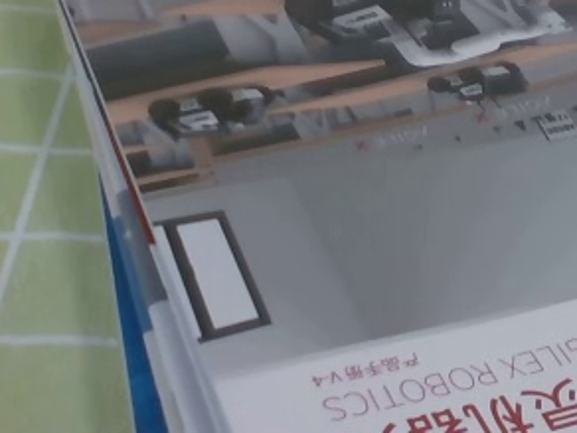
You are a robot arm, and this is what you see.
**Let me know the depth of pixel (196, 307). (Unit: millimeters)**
270 millimeters.

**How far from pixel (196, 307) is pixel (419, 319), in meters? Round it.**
0.05 meters.

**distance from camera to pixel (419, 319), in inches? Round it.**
10 inches.

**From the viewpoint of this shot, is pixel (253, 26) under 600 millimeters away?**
Yes.

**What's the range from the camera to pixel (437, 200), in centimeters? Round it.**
30 centimeters.

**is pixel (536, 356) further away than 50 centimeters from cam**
No.

